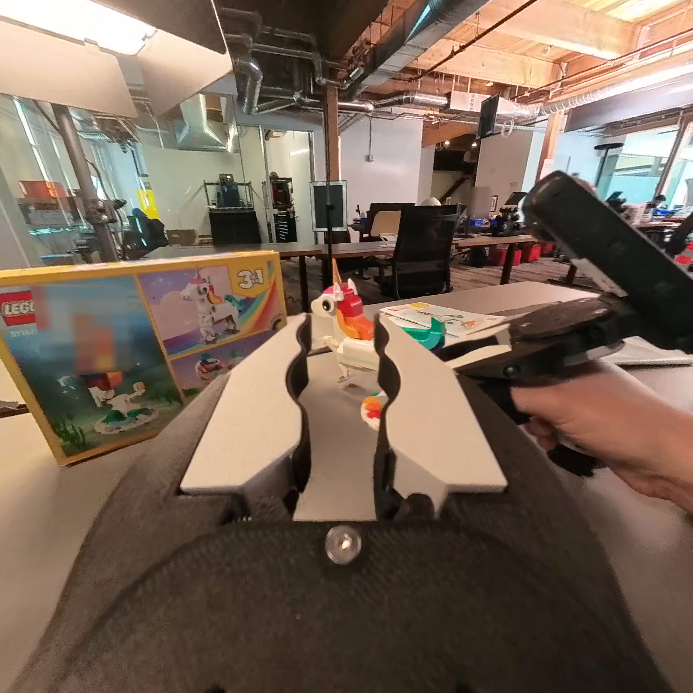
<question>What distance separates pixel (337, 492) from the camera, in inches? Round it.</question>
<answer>About 8 inches.</answer>
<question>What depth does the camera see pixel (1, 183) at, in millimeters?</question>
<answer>Its depth is about 3410 millimeters.</answer>
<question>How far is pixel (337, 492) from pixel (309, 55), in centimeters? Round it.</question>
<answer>It's about 527 centimeters.</answer>
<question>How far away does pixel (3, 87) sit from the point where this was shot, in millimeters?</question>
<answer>356 millimeters from the camera.</answer>
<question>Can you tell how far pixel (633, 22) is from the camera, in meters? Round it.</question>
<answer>About 4.03 meters.</answer>
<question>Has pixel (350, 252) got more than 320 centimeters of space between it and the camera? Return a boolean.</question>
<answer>false</answer>
